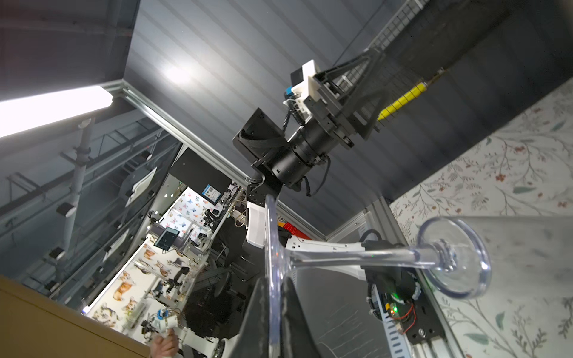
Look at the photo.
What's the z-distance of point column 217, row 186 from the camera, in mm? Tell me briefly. Depth: 878 mm.
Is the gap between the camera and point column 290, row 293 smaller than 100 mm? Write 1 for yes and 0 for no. 1
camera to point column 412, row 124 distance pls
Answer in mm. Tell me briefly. About 597 mm.
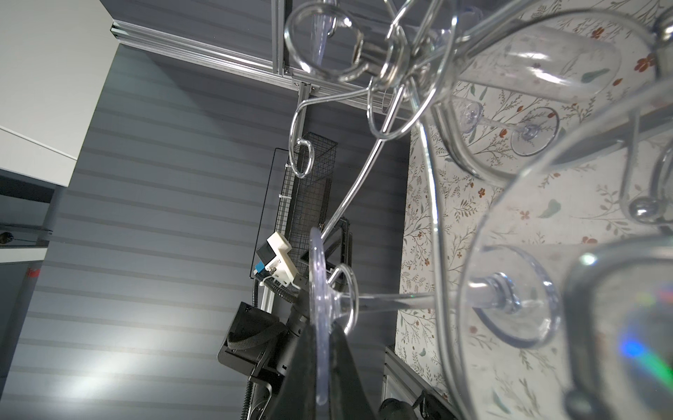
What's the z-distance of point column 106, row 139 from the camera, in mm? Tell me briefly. Depth: 656 mm.
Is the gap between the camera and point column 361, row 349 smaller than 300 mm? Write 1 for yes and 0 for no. 0
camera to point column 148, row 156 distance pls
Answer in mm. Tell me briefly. About 670 mm.
